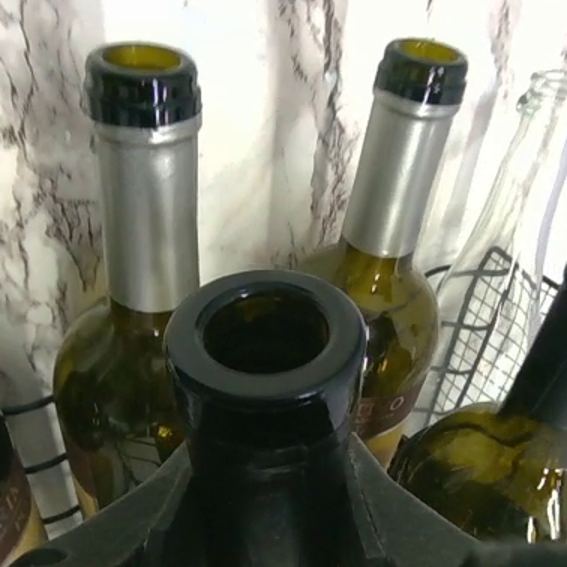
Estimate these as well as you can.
> What would you say the width of the black cap @ (138, 83) is?
1.0 in.
> Report the depth value at the black cap @ (138, 83).
5.3 in.
